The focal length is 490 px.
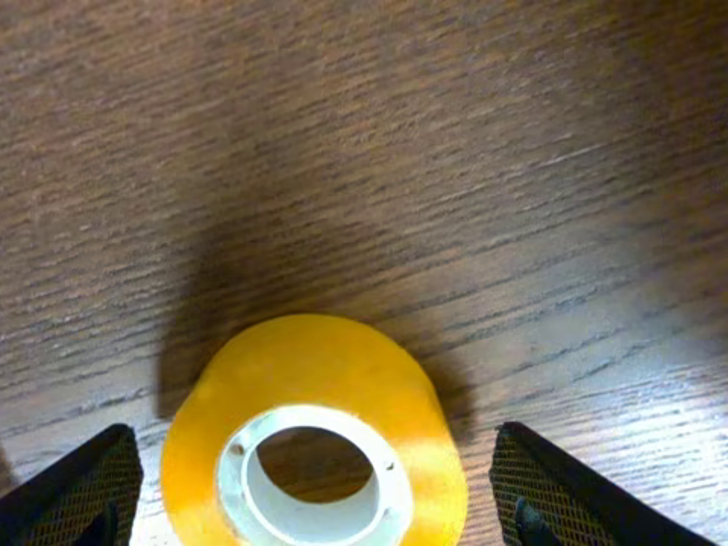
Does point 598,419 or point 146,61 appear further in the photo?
point 598,419

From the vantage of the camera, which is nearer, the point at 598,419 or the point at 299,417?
the point at 299,417

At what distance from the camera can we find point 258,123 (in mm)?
88

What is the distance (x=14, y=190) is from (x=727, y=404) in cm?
14.9

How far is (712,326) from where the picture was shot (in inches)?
4.03

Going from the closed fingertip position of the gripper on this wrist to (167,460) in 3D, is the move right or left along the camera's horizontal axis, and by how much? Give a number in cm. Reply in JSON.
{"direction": "left", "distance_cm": 2.6}

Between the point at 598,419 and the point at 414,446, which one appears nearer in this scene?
the point at 414,446

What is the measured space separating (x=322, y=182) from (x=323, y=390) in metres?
0.038

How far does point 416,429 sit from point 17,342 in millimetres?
82

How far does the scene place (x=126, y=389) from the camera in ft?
0.326

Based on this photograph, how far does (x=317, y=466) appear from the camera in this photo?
10.6 centimetres

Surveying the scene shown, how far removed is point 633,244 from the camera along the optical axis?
3.84 inches

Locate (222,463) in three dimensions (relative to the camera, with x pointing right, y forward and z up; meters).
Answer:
(-0.025, 0.084, -0.033)

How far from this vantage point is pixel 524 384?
103 mm

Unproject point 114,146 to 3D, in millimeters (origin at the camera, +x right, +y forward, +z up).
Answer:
(-46, 88, 24)

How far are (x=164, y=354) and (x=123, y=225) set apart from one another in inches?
1.07

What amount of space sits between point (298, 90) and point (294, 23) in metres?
0.011

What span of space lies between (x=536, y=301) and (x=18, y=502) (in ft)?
0.299

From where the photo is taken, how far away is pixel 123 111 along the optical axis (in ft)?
0.284

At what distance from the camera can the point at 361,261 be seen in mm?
96

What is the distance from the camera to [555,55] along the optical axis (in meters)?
0.089

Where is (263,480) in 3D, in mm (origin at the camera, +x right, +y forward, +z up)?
(-20, 97, -41)

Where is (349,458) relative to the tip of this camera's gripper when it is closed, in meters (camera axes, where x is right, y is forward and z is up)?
(0.006, 0.011, -0.006)

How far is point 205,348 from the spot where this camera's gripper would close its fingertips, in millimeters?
30
